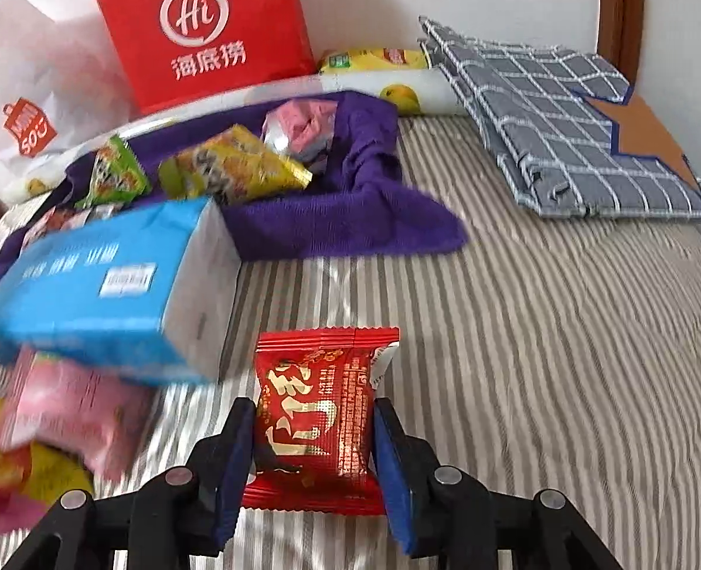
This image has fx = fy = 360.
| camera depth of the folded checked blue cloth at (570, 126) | 26.9 cm |
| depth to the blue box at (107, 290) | 12.8 cm |
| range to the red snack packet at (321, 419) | 10.0 cm |
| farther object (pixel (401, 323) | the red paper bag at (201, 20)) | the red paper bag at (201, 20) |
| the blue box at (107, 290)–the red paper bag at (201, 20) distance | 35.4 cm |
